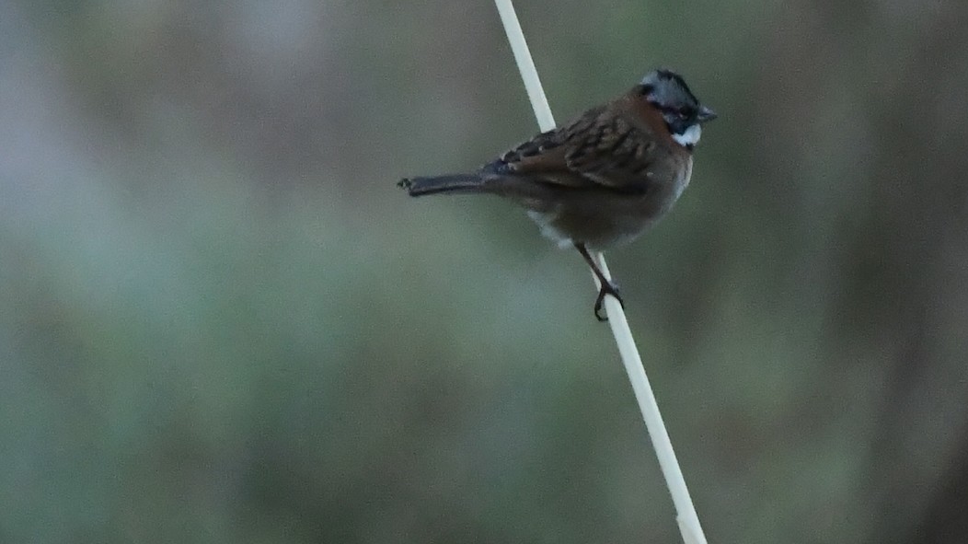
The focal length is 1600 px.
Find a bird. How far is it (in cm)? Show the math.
Pixel: (597, 170)
Edge pixels: (409, 194), (714, 117)
Apparent span = √((714 − 409)² + (194 − 117)²) = 315 px
Real span ≈ 13.3 cm
Depth = focal length × real span ÷ apparent span = 1600 × 13.3 ÷ 315 = 67.6 cm
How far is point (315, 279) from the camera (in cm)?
68.7
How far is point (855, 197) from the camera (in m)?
0.72
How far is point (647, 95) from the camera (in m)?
0.69
